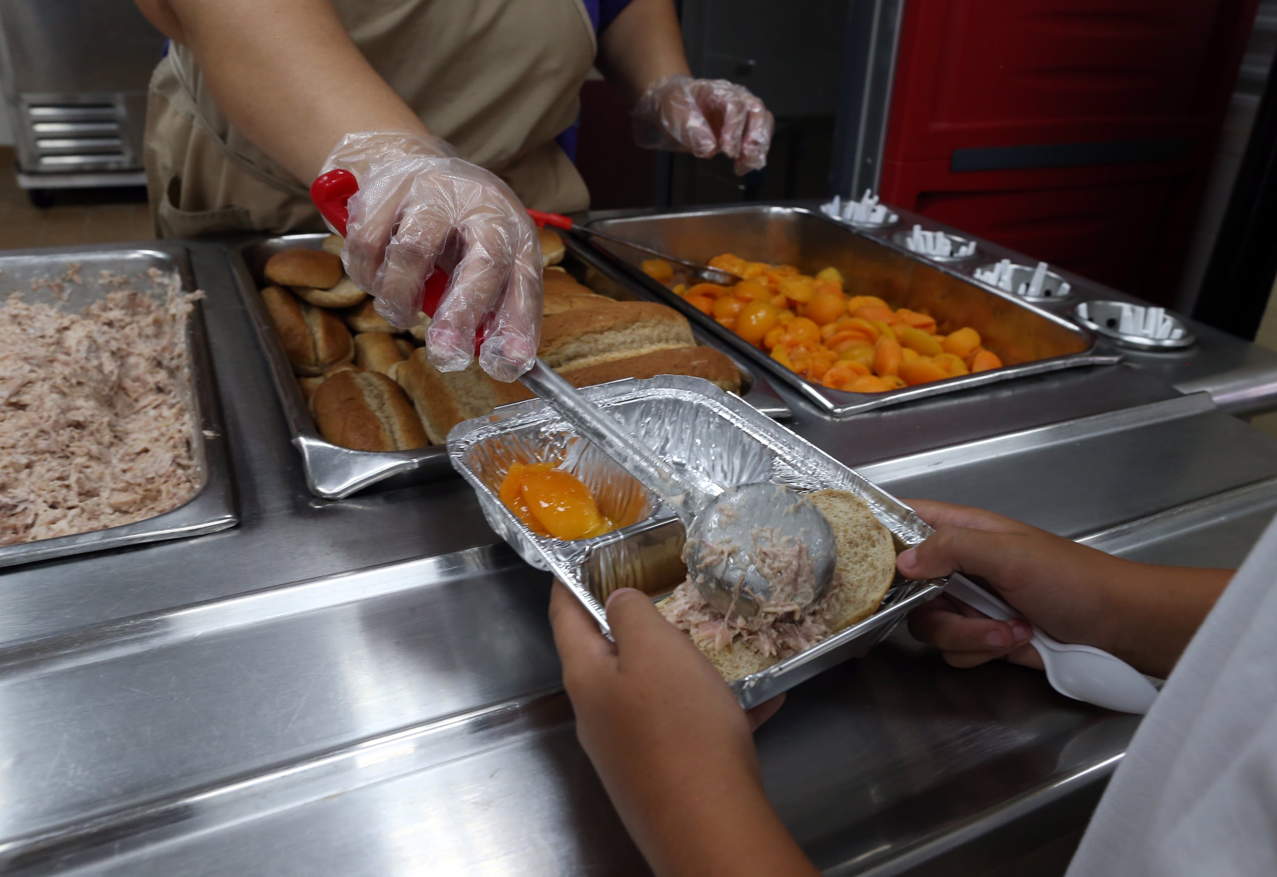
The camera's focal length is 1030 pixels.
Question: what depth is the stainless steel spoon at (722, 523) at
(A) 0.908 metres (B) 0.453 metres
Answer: B

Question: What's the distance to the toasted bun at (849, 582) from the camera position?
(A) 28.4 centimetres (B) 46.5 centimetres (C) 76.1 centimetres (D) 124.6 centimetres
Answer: B

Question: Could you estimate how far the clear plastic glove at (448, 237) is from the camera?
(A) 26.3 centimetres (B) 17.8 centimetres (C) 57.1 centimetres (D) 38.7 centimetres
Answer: C

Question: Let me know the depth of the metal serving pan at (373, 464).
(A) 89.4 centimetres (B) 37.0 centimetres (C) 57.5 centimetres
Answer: C

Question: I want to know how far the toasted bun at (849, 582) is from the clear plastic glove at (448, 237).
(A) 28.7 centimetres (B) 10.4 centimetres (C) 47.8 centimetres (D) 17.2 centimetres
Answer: A

